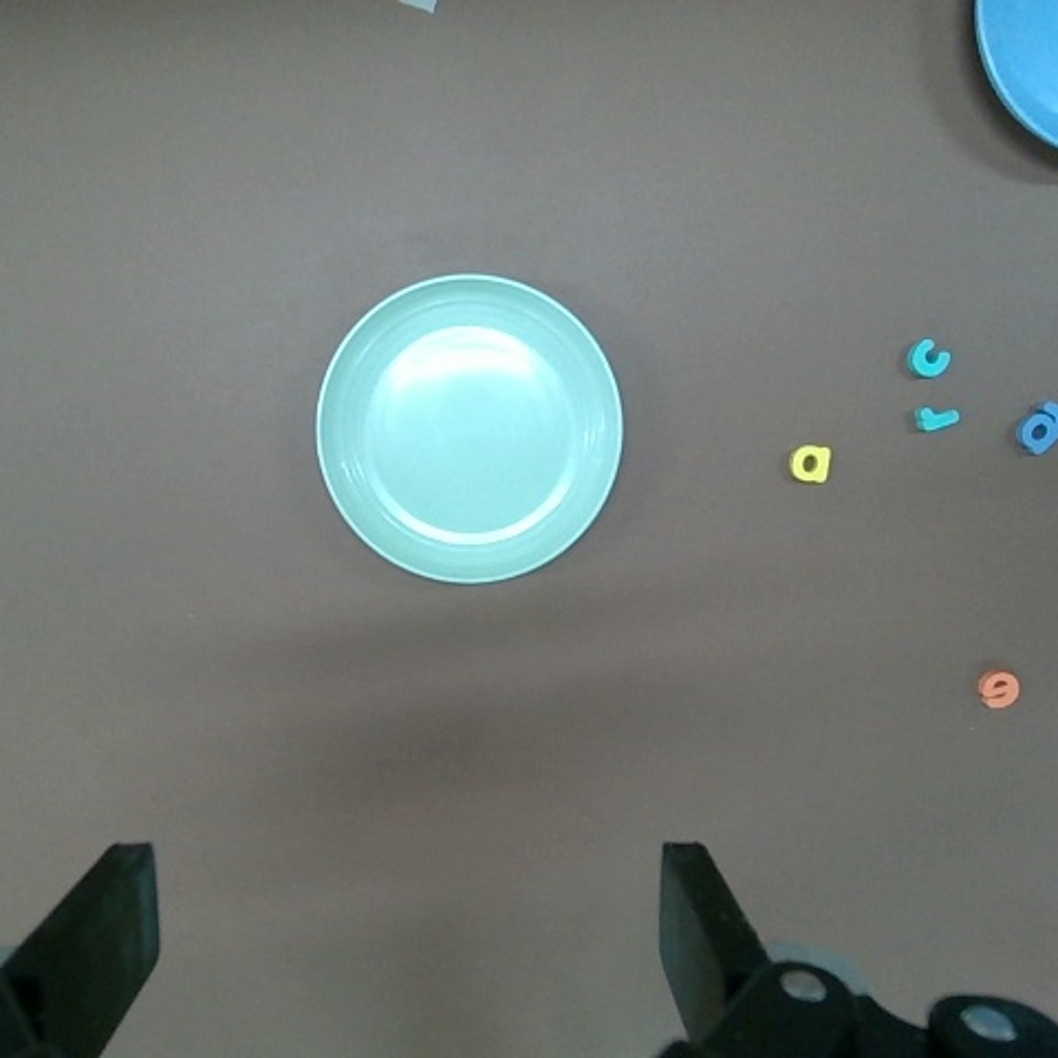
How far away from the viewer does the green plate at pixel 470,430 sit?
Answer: 57 centimetres.
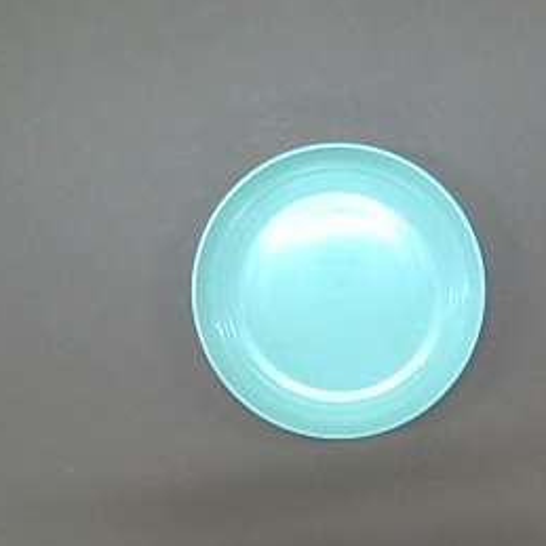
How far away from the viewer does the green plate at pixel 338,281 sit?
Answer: 57 centimetres.
